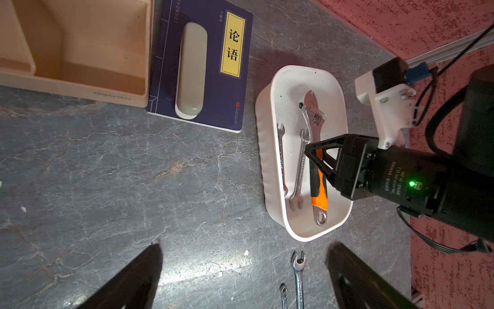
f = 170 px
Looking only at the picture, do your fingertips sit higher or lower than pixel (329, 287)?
higher
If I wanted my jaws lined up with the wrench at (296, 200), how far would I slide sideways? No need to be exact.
10 centimeters right
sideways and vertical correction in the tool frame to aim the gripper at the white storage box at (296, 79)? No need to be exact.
9 centimeters right, then 6 centimeters up
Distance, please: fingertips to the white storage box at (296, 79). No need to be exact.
27 centimeters
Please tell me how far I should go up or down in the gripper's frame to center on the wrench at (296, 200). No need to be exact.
13 centimeters down
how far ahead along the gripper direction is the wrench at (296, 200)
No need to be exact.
19 centimeters
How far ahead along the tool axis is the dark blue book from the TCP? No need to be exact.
26 centimeters
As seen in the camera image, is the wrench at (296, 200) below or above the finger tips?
above
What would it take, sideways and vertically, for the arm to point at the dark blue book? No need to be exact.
3 centimeters left, then 14 centimeters up
